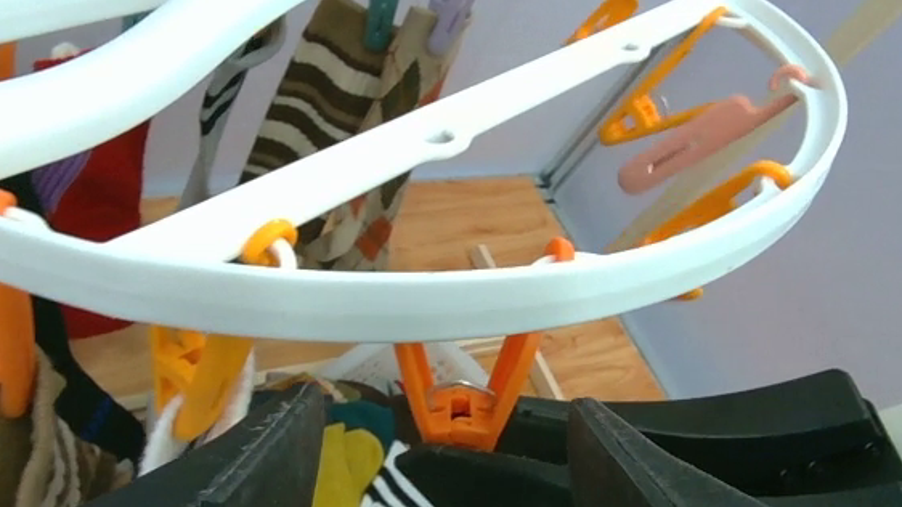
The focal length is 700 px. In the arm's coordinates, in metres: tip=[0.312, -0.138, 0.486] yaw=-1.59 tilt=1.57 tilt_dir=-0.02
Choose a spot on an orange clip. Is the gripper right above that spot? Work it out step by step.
Orange clip: pixel (459, 411)
Where the gripper would land: (442, 400)
Gap right in the image ~ 0.016 m
Gap up in the image ~ 0.014 m
Image right, in the arm's axes = (cos(yaw), sin(yaw)) = (cos(-1.59), sin(-1.59)) = (-0.019, -1.000)
Image up, in the arm's axes = (-sin(yaw), cos(yaw)) = (1.000, -0.019)
Move = gap right * image right + gap up * image up = 0.016 * (-0.019, -1.000) + 0.014 * (1.000, -0.019) = (0.014, -0.016) m
Target = tip + move = (0.312, -0.138) + (0.014, -0.016) = (0.326, -0.154) m
Length of the move = sqrt(0.014**2 + (-0.016)**2) = 0.021 m
Lined up (within 0.02 m)? 0.021 >= 0.02, so no
